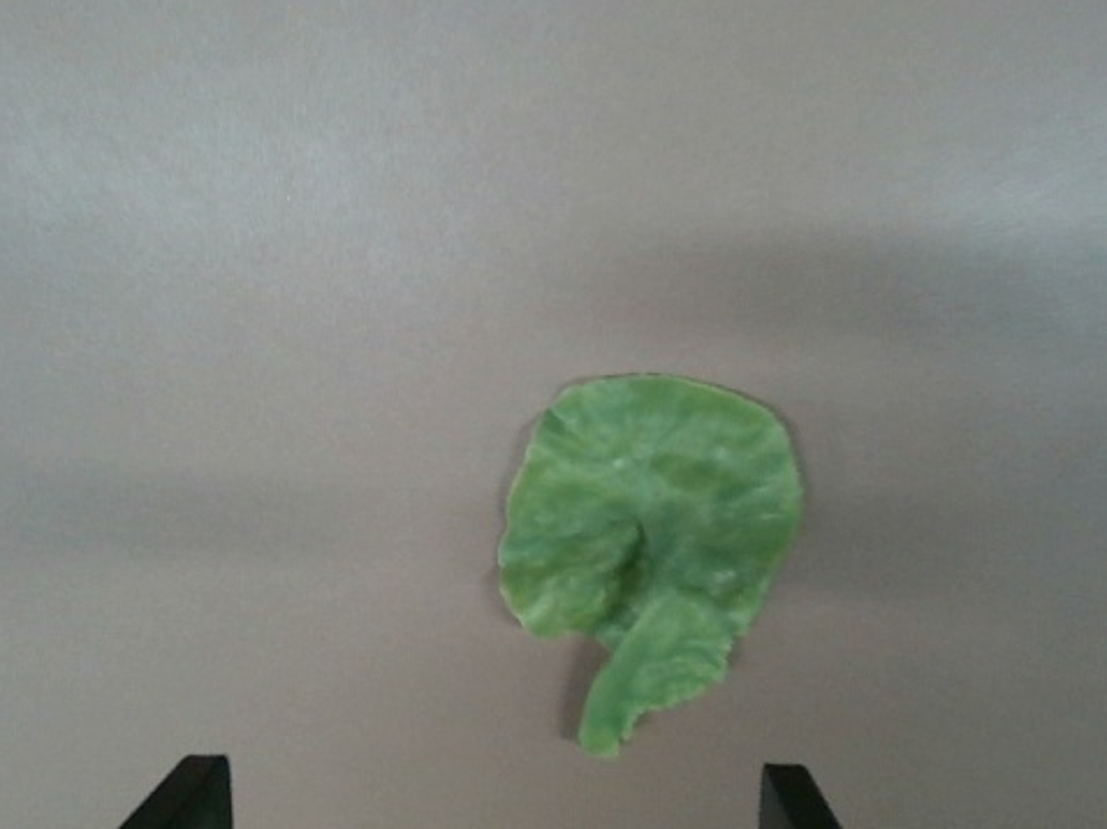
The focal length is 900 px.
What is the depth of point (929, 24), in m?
0.29
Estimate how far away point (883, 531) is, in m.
0.33
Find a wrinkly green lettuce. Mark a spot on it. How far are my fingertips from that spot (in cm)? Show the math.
Where the fingertips would meet: pixel (497, 807), depth ≈ 16.4 cm
Wrinkly green lettuce: pixel (656, 494), depth ≈ 32.8 cm
Forward = object depth - fingertip depth = 32.8 - 16.4 = 16.4 cm
Right of the fingertips ≈ 4.8 cm
Down from the fingertips ≈ -5.3 cm
Distance = √(forward² + right² + down²) = √(16.4² + 4.8² + (-5.3)²) = 17.9 cm
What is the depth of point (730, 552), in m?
0.33
